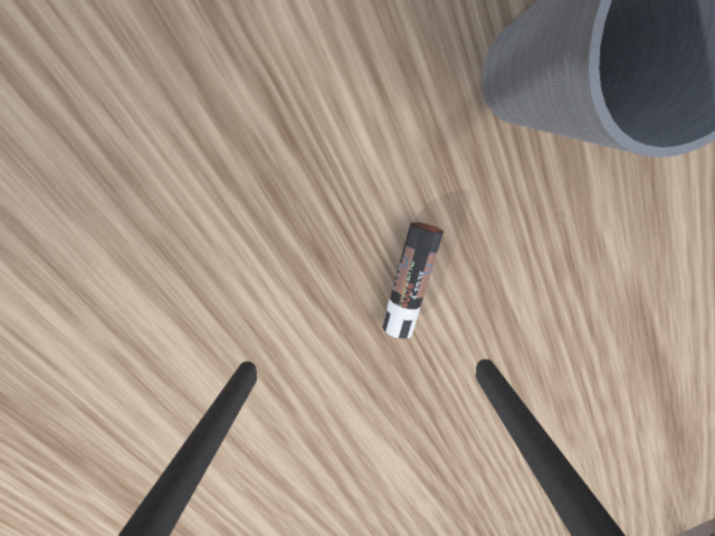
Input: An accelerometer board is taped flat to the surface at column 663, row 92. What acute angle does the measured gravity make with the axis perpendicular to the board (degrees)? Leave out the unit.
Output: 83
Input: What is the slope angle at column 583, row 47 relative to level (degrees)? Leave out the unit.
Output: 83
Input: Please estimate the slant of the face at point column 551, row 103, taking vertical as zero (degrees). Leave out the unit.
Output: 7
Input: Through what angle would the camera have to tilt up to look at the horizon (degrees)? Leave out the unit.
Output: 66
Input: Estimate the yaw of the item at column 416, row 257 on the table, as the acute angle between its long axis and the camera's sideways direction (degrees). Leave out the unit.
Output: 78
